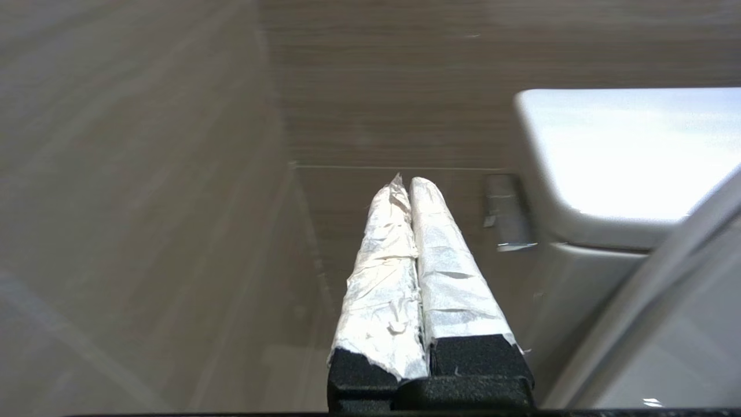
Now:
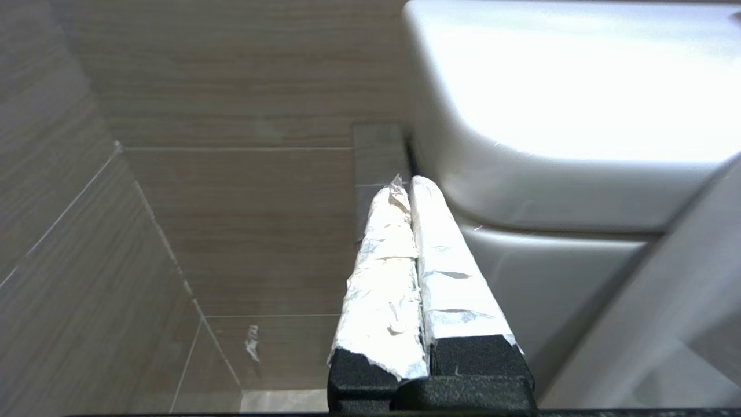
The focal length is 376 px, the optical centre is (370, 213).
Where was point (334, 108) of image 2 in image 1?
[448, 142]
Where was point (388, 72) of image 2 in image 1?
[492, 118]
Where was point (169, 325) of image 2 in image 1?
[310, 291]
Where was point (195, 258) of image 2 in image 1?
[330, 244]
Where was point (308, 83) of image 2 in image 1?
[432, 125]
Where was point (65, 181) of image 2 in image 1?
[275, 192]
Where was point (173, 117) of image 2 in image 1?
[334, 146]
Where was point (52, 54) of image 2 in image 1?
[274, 111]
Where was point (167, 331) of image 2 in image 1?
[309, 295]
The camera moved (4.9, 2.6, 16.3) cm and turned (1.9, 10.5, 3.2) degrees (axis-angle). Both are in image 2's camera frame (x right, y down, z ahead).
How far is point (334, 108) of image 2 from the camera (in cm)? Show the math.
Match in image 1: (448, 142)
Lens distortion: small
Without the rotation = (448, 142) rotated by (-1.9, -10.5, -3.2) degrees = (374, 154)
Shift in y = 154 - 108 = 46 px
Pixels from centre = 154 - 213 = -59 px
Depth = (focal length * move down - pixels from centre * move ahead) / shift = (376 * 2.6 - (-59) * 16.3) / 46 = (977.6 - (-961.7)) / 46 = 1939.3 / 46 = 42.2 cm
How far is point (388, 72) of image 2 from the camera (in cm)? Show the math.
Match in image 1: (492, 118)
Lens distortion: small
Without the rotation = (492, 118) rotated by (-1.9, -10.5, -3.2) degrees = (414, 130)
Shift in y = 130 - 72 = 58 px
Pixels from centre = 130 - 213 = -83 px
Depth = (focal length * move down - pixels from centre * move ahead) / shift = (376 * 2.6 - (-83) * 16.3) / 58 = (977.6 - (-1352.9)) / 58 = 2330.5 / 58 = 40.2 cm
